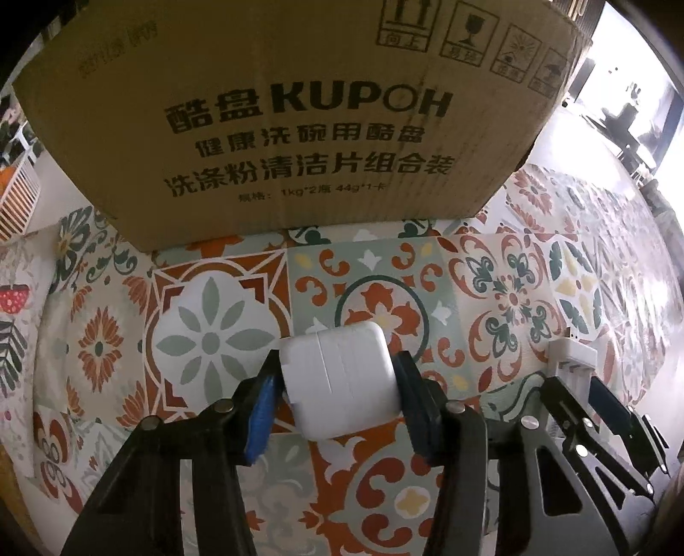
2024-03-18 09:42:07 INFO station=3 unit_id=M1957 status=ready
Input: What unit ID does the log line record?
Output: The log line records the unit ID M1957.
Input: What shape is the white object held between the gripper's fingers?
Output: Roughly cube-shaped, with rounded corners
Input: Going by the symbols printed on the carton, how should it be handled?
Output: Keep upright and handle gently
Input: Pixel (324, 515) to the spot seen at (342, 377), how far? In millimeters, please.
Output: Around 81 mm.
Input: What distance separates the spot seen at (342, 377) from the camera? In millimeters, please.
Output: Roughly 97 mm from the viewpoint.
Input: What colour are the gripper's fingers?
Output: The gripper's fingers are mostly black.
